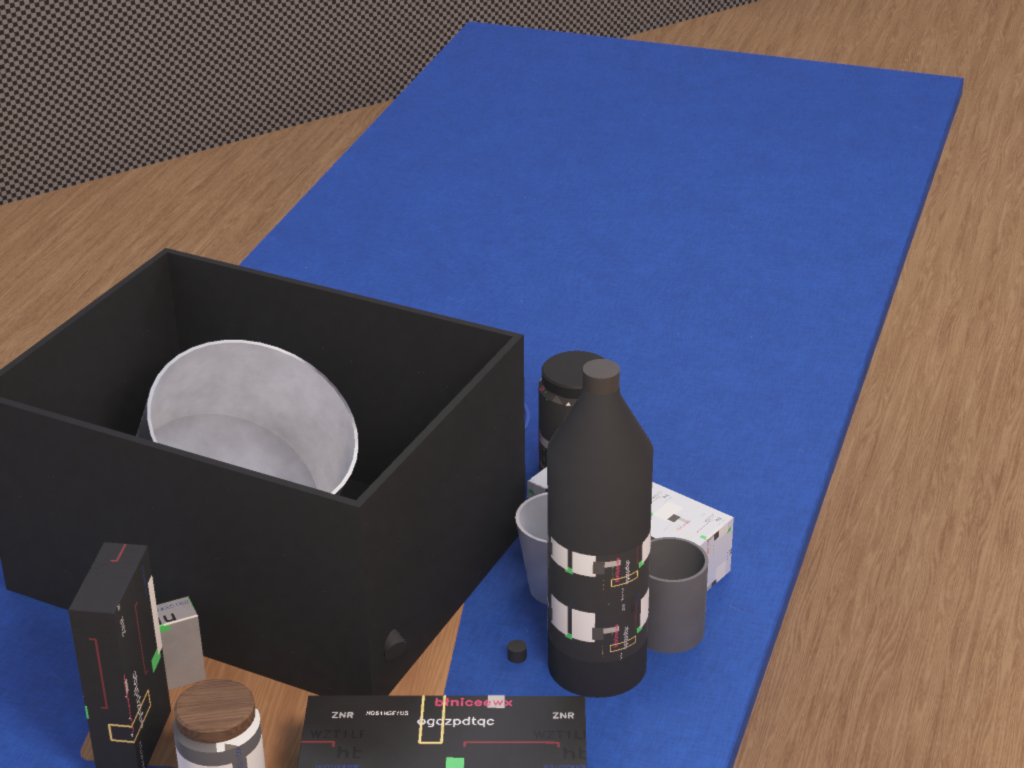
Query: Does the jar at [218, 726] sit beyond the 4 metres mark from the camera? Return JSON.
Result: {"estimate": false}
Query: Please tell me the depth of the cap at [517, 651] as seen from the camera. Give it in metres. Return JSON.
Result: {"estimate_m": 1.71}
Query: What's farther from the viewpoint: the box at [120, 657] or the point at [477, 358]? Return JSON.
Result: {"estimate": "point at [477, 358]"}
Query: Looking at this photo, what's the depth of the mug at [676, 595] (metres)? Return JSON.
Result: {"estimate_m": 1.69}
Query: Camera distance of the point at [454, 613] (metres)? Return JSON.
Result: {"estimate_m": 1.77}
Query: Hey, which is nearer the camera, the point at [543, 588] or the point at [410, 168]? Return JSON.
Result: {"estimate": "point at [543, 588]"}
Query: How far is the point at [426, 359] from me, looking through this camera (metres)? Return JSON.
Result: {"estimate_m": 1.83}
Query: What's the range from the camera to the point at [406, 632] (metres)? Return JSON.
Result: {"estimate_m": 1.68}
